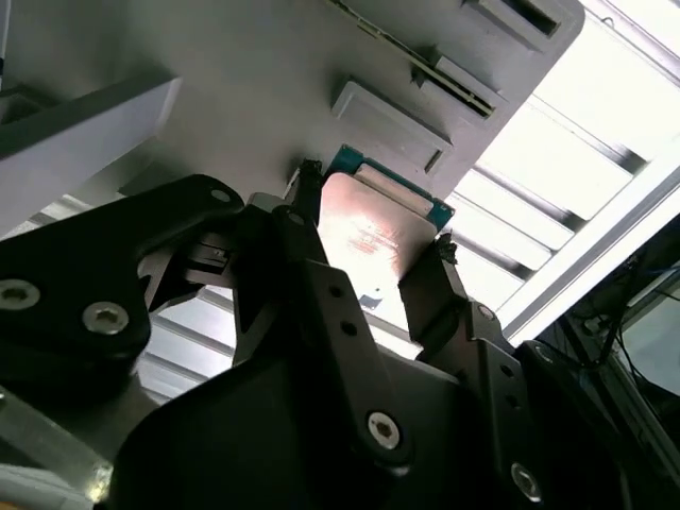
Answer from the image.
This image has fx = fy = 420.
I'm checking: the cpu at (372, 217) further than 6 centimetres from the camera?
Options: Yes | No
Yes

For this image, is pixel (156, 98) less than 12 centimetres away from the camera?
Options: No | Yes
No

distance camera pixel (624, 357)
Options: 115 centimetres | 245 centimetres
115 centimetres

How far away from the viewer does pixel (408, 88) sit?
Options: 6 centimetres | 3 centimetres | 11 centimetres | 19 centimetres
19 centimetres

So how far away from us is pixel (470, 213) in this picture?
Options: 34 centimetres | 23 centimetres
23 centimetres

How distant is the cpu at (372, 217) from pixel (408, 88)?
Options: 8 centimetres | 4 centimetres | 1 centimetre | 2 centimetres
8 centimetres

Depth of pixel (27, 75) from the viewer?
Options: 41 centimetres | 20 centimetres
20 centimetres

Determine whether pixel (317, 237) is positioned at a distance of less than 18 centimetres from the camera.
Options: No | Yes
Yes

